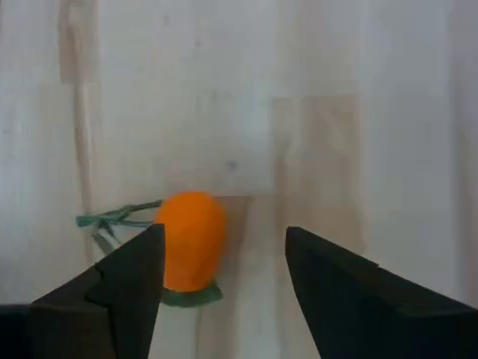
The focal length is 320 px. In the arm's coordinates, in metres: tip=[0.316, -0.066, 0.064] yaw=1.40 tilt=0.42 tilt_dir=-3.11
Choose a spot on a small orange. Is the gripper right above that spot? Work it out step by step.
Small orange: at (190, 214)
Going straight down, the gripper lands at: (227, 230)
Gap right in the picture ~ -0.015 m
Gap up in the picture ~ 0.007 m
Picture right, in the arm's axes = (cos(yaw), sin(yaw)) = (cos(1.40), sin(1.40)) = (0.170, 0.985)
Picture up, in the arm's axes = (-sin(yaw), cos(yaw)) = (-0.985, 0.170)
Move = gap right * picture right + gap up * picture up = -0.015 * (0.170, 0.985) + 0.007 * (-0.985, 0.170) = (-0.009, -0.014) m
Target = tip + move = (0.316, -0.066) + (-0.009, -0.014) = (0.307, -0.080) m
Length of the move = sqrt((-0.009)**2 + (-0.014)**2) = 0.017 m
Lined up (within 0.02 m)? 0.017 < 0.02, so yes
